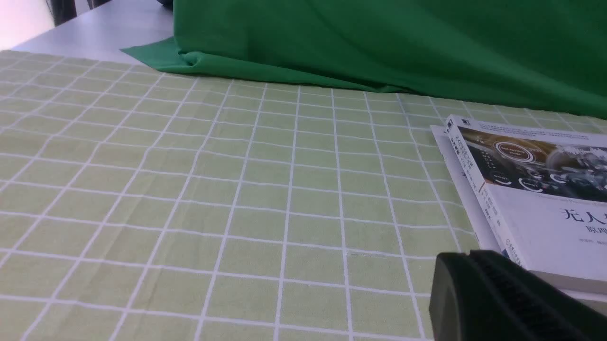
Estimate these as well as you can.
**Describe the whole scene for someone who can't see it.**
A surface marked with a pale grid of lines fills most of the view, and much of it is bare. Green fabric hangs along the back, and a white box with a dark picture and Chinese characters lies at the right. Part of a dark gripper shows in the lower right corner.

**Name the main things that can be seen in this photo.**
Grid-patterned surface, green cloth, white printed box, dark gripper

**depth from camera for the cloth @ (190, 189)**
413 mm

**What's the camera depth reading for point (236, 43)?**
646 mm

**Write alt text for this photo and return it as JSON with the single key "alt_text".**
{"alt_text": "A mostly empty surface with a pale grid pattern, a green cloth behind it, and a white printed box at the right above a dark gripper."}

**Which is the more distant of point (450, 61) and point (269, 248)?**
Point (450, 61)

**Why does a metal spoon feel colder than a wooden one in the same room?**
Metal conducts heat away from your hand faster than wood does.

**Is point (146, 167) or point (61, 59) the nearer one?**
Point (146, 167)

